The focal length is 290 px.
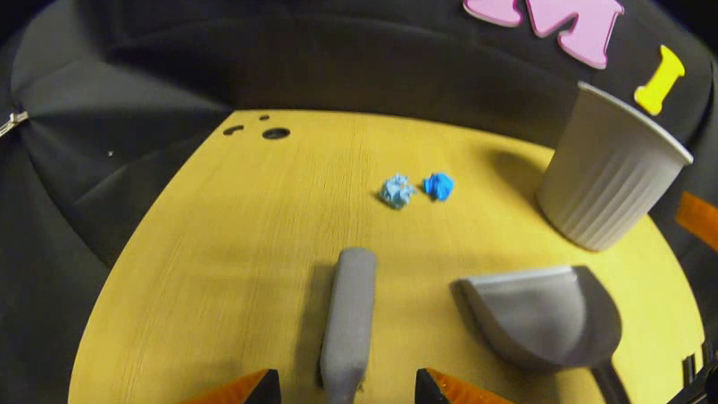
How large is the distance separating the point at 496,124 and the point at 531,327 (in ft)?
1.72

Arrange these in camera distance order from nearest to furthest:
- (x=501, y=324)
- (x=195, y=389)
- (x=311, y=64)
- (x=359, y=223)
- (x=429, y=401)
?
(x=429, y=401)
(x=195, y=389)
(x=501, y=324)
(x=359, y=223)
(x=311, y=64)

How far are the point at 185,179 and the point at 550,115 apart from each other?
752mm

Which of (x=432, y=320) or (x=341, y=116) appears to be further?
(x=341, y=116)

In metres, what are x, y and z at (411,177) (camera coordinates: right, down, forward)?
(0.081, -0.045, 0.442)

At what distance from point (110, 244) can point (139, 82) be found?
1.271 feet

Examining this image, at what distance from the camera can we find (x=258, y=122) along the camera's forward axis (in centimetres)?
55.9

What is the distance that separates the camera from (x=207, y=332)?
0.672 ft

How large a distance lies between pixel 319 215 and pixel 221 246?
4.90 inches

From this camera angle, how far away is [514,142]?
2.107ft

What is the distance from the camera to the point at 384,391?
0.18 metres

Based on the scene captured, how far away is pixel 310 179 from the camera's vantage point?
1.342 feet

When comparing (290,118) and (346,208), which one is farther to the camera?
(290,118)

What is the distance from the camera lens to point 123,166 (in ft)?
1.48

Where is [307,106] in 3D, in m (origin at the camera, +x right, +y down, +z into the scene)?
(-0.107, -0.236, 0.580)

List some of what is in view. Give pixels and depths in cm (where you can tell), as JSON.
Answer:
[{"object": "broom", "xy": [346, 339]}, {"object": "small pale wooden desktop", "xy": [226, 276], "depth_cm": 25.7}]

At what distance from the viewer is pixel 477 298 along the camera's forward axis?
25.0 centimetres

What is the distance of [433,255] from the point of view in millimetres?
319
